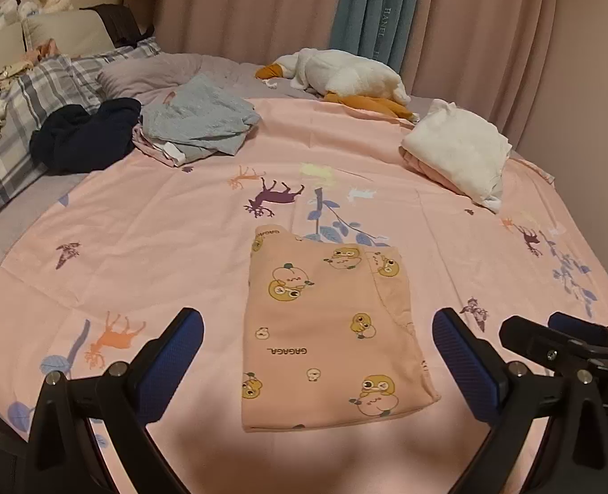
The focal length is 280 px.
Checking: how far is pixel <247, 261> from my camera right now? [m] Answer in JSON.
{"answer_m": 0.347}
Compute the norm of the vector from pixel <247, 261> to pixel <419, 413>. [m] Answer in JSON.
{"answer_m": 0.266}
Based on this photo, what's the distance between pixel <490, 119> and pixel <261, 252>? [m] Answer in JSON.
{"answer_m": 1.652}
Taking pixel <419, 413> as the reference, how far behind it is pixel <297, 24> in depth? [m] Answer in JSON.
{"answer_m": 0.800}
